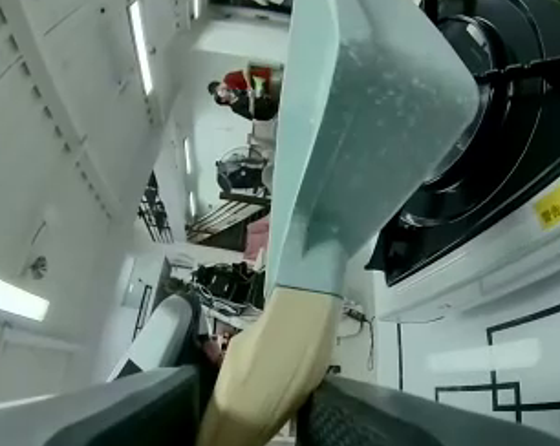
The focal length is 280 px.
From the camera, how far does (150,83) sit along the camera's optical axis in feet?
10.626

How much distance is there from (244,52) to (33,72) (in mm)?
3889

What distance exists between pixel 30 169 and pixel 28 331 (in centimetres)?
150.6

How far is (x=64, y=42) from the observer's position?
6.394 feet

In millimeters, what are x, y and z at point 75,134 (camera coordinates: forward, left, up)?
(2286, 2014, 929)

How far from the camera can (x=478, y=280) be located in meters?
0.152

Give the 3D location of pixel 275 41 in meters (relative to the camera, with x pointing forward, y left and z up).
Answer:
(4.967, 0.027, 3.593)

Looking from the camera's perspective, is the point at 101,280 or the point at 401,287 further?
the point at 101,280

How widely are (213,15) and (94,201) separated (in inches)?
174.24

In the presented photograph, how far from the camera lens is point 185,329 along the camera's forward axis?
0.183m

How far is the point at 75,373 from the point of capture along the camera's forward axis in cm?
270.3

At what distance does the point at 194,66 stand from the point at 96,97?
240.6 centimetres

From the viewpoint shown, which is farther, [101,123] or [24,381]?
[101,123]

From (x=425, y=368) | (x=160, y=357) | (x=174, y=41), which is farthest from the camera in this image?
(x=174, y=41)

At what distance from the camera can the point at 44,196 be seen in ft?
7.129

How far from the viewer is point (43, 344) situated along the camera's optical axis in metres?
1.969

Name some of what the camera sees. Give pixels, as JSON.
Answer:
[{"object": "wooden handle", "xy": [247, 388]}]

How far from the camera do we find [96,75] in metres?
2.642
